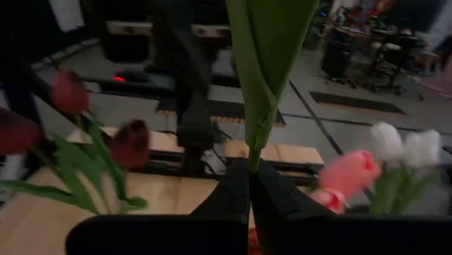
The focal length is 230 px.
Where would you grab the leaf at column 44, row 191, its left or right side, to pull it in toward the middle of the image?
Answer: right
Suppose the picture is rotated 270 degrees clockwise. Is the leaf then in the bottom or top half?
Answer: bottom
